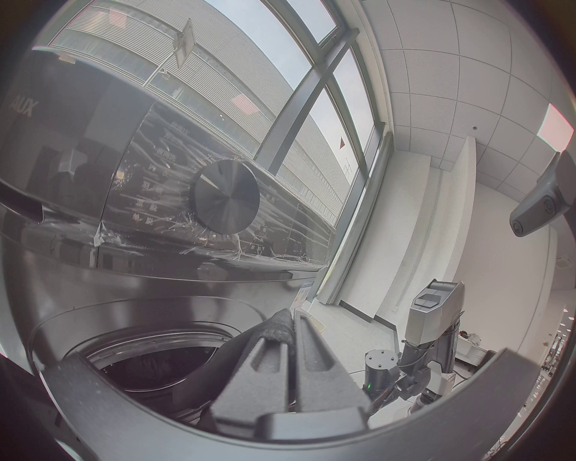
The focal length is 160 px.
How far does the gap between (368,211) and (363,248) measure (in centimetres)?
57.2

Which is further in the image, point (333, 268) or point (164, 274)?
point (333, 268)

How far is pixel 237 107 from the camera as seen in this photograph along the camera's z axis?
0.659m

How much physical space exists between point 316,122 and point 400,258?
6.771ft

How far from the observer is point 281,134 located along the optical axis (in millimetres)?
788

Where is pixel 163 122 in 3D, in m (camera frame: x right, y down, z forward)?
(-0.082, -0.071, 0.073)

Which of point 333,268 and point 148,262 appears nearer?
point 148,262

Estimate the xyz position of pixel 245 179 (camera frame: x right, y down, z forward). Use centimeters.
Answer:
(-3.6, -4.2, 12.7)

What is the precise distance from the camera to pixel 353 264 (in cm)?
224.3

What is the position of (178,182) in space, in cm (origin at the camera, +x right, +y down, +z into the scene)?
(-7.5, -3.3, 9.1)

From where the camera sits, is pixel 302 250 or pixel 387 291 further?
pixel 387 291

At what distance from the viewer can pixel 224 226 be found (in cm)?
12.0

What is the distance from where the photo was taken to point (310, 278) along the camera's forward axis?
12.88 inches

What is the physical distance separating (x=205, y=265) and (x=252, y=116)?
2.985 ft

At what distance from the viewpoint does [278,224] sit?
0.186 m

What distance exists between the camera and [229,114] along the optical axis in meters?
0.646

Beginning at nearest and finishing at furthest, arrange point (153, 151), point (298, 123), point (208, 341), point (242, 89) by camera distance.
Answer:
point (153, 151)
point (208, 341)
point (242, 89)
point (298, 123)

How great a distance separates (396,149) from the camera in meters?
2.254

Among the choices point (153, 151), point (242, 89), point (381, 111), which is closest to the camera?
point (153, 151)

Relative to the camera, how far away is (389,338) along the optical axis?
1.599 meters

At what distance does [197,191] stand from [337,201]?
1855mm

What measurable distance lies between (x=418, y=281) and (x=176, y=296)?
272.8 centimetres

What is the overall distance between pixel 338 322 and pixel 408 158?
275.8 centimetres
